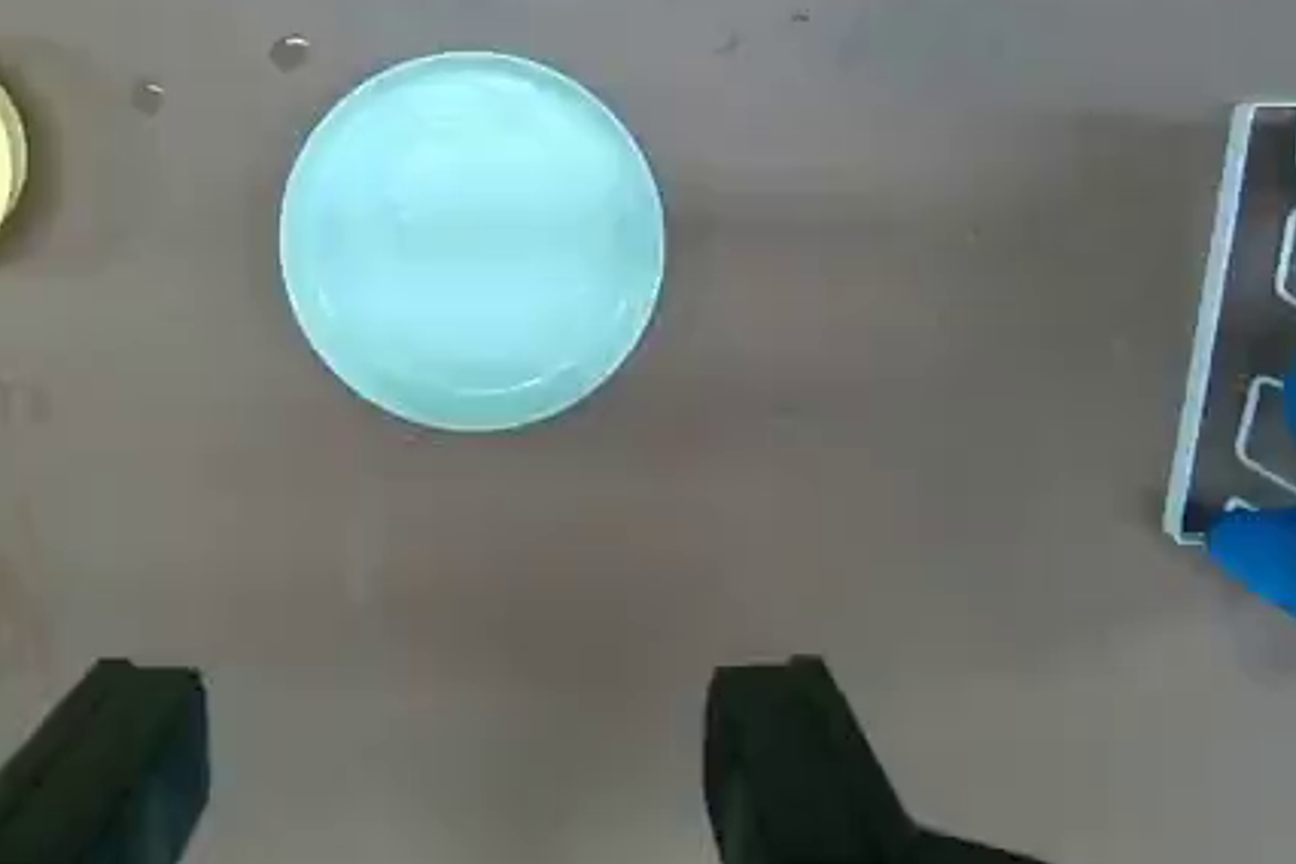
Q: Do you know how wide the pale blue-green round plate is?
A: about 0.183 m
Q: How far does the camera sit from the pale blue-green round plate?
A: about 0.575 m
